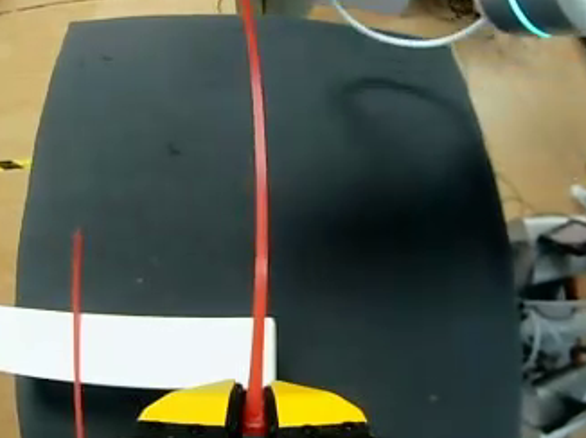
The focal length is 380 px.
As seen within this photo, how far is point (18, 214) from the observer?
109.7 centimetres

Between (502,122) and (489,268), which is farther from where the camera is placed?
(502,122)

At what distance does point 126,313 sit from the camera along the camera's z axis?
0.391m

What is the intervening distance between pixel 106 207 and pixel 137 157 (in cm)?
7.6

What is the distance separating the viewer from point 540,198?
1.610 meters

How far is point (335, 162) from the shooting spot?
1.650 ft

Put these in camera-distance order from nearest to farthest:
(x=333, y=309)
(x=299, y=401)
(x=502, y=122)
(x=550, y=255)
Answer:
(x=299, y=401) < (x=333, y=309) < (x=550, y=255) < (x=502, y=122)

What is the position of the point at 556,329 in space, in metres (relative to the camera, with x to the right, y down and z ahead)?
(0.882, 0.360, 1.006)

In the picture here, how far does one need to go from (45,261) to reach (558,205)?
2.087 m

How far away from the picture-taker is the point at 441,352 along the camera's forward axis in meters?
0.455

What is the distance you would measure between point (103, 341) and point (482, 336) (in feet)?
1.555

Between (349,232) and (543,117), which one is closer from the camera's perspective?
(349,232)

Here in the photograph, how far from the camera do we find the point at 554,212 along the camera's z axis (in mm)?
1607

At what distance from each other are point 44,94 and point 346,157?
4.501 feet

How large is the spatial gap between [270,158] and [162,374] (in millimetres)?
299

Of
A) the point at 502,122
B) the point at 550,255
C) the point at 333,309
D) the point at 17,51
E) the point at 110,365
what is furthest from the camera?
the point at 502,122

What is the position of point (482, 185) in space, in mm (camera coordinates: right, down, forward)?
(301, -52, 549)

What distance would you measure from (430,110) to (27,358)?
62.6 centimetres

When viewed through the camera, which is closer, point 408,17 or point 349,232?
point 349,232

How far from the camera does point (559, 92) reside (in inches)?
76.74

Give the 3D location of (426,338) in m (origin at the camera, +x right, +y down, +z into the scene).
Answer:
(0.176, 0.154, 0.457)

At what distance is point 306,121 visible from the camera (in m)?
0.514

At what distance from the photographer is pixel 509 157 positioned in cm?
163.7
